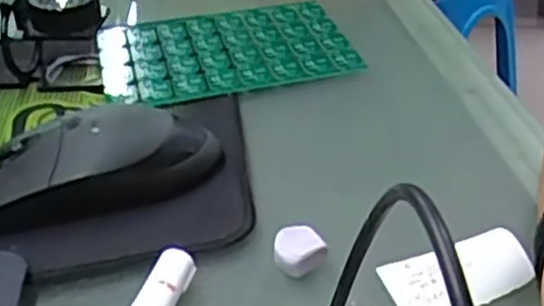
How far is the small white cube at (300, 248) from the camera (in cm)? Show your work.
Opposite edges: (273, 250), (327, 250)
Real size ~ 2.3 cm
Size in the image = 327 - 273 = 54 px
Focal length ~ 780 px
Distance from the camera = focal length * real size / size in the image = 780 * 2.3 / 54 = 33.2 cm
